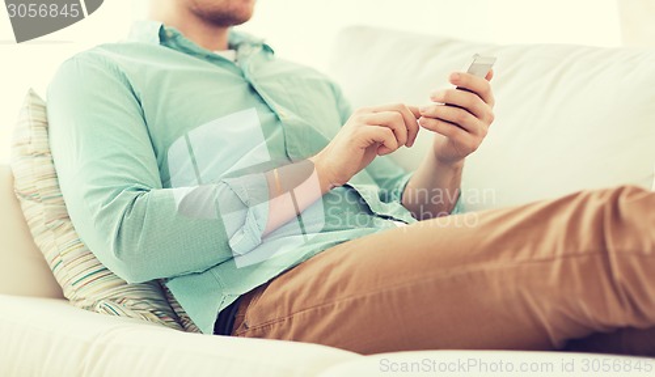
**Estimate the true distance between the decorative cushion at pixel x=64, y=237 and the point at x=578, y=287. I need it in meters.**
0.80m

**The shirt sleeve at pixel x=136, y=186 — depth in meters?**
1.68m

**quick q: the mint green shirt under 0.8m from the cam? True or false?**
False

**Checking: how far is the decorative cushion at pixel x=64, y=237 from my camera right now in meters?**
1.79m

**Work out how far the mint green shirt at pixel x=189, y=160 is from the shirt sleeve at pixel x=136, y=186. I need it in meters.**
0.17m

